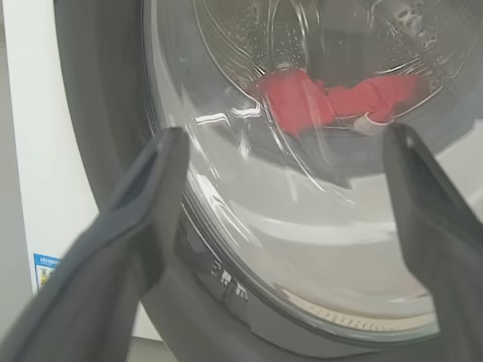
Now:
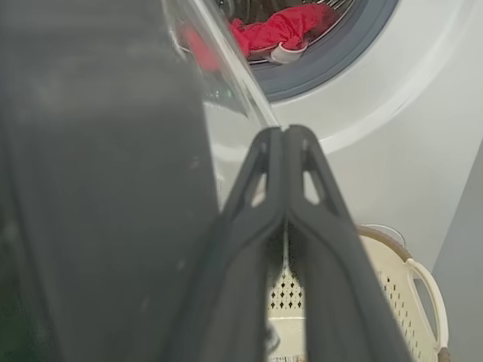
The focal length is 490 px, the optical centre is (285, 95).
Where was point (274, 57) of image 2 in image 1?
[358, 127]
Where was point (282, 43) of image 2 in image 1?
[368, 113]
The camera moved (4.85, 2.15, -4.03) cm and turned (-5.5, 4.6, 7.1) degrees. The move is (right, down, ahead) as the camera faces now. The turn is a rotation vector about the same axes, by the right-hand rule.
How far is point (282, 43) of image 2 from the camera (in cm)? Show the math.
Same point in image 1: (368, 113)
Lens distortion: small
Corrected for the turn = (368, 113) rotated by (5.5, -4.6, -7.1) degrees = (327, 58)
Parallax in x = 327 - 282 = 45 px
Pixels from centre = 327 - 285 = 42 px
Depth = (focal length * move right - pixels from centre * move ahead) / parallax = (490 * 4.85 - 42 * (-4.03)) / 45 = (2376.5 - (-169.26)) / 45 = 2545.76 / 45 = 56.6 cm
